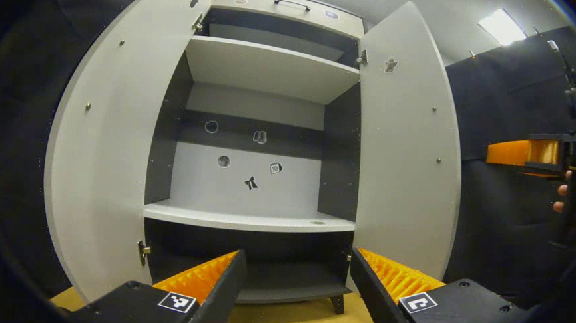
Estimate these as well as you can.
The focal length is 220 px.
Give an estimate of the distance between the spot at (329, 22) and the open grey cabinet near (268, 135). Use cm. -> Approximately 44.1 centimeters.
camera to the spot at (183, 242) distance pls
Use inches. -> Depth: 21.9 inches.
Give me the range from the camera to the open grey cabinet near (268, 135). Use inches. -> That's 26.2 inches.
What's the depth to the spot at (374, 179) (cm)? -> It's about 41.6 centimeters away.
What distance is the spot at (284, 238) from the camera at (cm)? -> About 65.0 centimeters.
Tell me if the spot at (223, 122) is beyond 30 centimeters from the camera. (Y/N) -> Y
